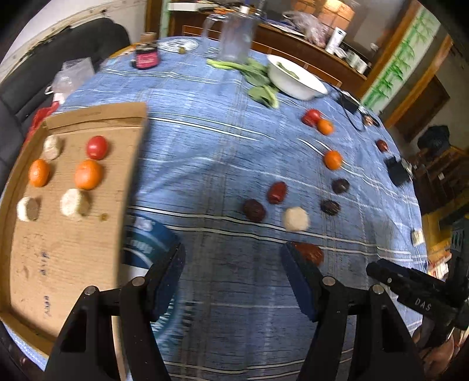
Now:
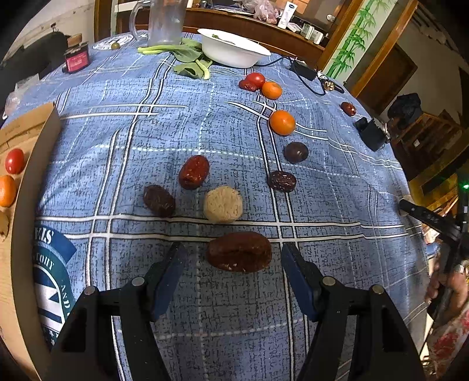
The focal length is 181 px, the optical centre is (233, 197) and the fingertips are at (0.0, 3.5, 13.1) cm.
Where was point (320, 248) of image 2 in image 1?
[348, 258]
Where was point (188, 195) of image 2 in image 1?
[271, 209]
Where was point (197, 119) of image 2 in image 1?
[278, 150]
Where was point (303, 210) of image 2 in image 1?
[340, 229]
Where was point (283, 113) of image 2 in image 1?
[335, 153]
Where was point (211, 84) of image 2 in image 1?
[282, 116]
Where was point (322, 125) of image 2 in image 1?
[360, 163]
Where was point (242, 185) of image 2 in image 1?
[305, 207]
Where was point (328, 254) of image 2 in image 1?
[352, 263]
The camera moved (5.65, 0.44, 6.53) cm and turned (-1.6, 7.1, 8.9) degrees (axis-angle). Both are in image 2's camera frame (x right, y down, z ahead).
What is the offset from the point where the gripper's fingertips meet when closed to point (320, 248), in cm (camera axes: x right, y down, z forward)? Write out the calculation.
In image 1: (348, 258)
Lens distortion: too large to triangulate
Depth by eye ≈ 15.3 cm
Right of the camera ≈ 8.2 cm
Down from the camera ≈ 4.8 cm
From the fingertips = (right, down, depth) − fingertips = (8.2, 4.8, 15.3) − (0.0, 3.5, 13.1) = (8.2, 1.3, 2.2) cm
Between the fingers? no
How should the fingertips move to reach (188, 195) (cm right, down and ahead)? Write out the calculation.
In image 1: (271, 209)
Lens distortion: small
Without the rotation = (271, 209) rotated by (1.6, -7.1, -8.9) degrees = (249, 200)
Parallax in x = 249 − 188 = 61 px
Pixels from centre = 249 − 233 = 16 px
Depth = (focal length × move right − pixels from centre × move ahead) / parallax = (181 × 5.65 − 16 × 6.53) / 61 = (1022.65 − 104.48) / 61 = 918.17 / 61 = 15.1 cm
Right of the camera = (x − centre x) × depth / focal length = (188 − 233) × 15.1 / 181 = -3.8 cm
Down from the camera = (y − centre y) × depth / focal length = (195 − 197) × 15.1 / 181 = -0.2 cm
From the fingertips = (right, down, depth) − fingertips = (-3.8, -0.2, 15.1) − (0.0, 3.5, 13.1) = (-3.8, -3.7, 2.0) cm
Between the fingers? no
